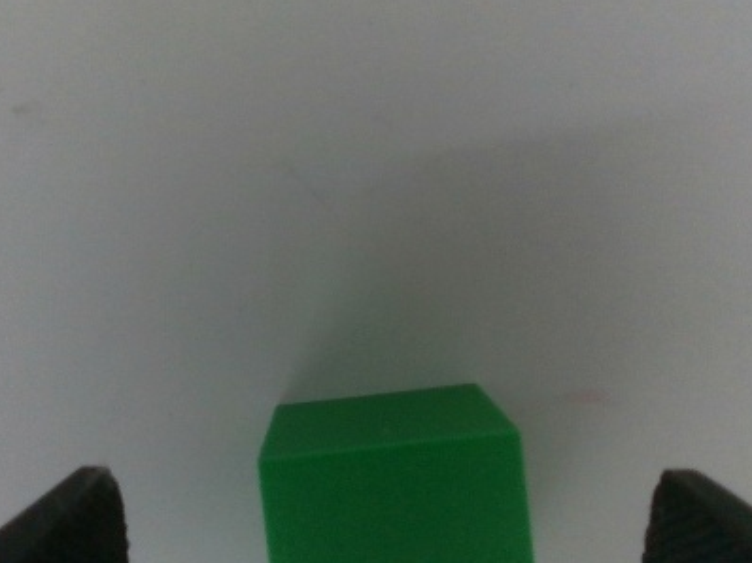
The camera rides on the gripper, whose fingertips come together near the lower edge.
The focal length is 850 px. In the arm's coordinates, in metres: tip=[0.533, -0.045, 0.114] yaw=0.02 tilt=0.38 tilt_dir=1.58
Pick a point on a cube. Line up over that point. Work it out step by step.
Cube: at (392, 469)
Spot straight below the gripper: (370, 488)
Gap right in the picture ≈ 0.003 m
Gap up in the picture ≈ 0.003 m
Picture right, in the arm's axes = (cos(yaw), sin(yaw)) = (cos(0.02), sin(0.02)) = (1.000, 0.020)
Picture up, in the arm's axes = (-sin(yaw), cos(yaw)) = (-0.020, 1.000)
Move = gap right × picture right + gap up × picture up = 0.003 × (1.000, 0.020) + 0.003 × (-0.020, 1.000) = (0.003, 0.003) m
New position = tip + move = (0.533, -0.045) + (0.003, 0.003) = (0.536, -0.042) m
Distance to move = √(0.003² + 0.003²) = 0.004 m
Lined up before the move (within 0.02 m)? 0.004 < 0.02, so yes
